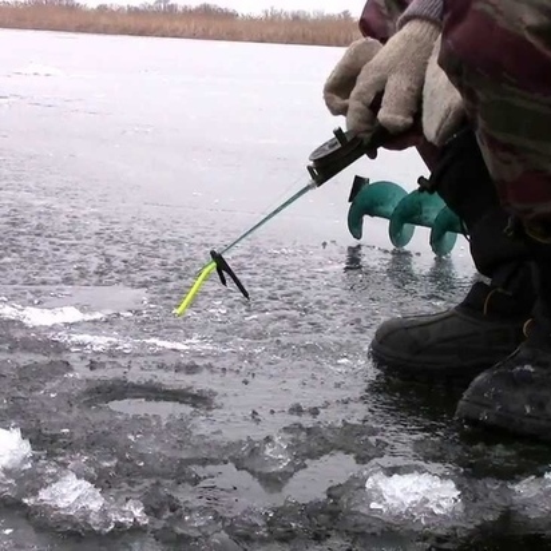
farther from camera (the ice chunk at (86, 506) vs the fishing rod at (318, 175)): fishing rod
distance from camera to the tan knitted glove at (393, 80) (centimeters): 211.5
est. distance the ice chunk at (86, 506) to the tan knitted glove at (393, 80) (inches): 28.4
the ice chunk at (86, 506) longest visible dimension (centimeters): 13.5
